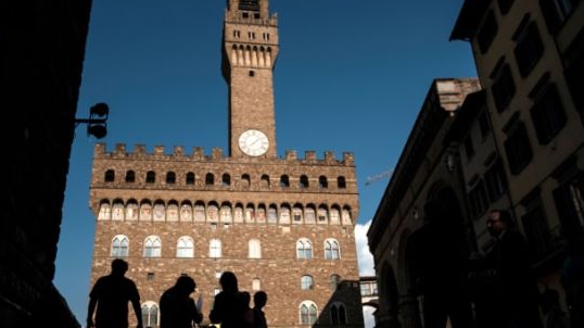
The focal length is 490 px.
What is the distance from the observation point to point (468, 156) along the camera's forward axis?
18.6 meters

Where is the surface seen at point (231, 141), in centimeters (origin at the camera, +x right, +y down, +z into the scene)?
(-415, -151, 3346)

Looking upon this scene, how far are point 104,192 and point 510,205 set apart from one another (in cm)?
2233

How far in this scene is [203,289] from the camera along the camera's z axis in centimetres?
2799

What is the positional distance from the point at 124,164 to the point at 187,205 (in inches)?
188

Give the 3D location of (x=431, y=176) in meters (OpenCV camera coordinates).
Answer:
(5.76, 0.54, 21.07)

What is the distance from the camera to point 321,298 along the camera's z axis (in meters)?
29.5

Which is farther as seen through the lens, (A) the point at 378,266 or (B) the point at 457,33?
(A) the point at 378,266

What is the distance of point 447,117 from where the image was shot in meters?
19.3

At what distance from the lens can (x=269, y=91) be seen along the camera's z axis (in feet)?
117

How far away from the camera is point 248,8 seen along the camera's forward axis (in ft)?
133

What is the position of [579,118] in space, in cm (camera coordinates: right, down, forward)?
(695, -108, 1269)

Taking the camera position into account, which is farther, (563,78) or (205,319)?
(205,319)

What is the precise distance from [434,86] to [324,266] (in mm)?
14654

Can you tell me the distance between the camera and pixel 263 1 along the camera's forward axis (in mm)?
40776

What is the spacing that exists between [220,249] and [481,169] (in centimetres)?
1675

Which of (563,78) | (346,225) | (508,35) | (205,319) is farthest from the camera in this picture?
(346,225)

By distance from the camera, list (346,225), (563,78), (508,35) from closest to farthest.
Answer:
(563,78) < (508,35) < (346,225)

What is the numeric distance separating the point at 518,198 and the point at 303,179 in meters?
18.1

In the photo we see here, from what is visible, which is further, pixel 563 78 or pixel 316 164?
pixel 316 164

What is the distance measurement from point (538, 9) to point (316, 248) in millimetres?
19745

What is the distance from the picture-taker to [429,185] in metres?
21.2

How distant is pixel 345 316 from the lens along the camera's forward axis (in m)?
29.3
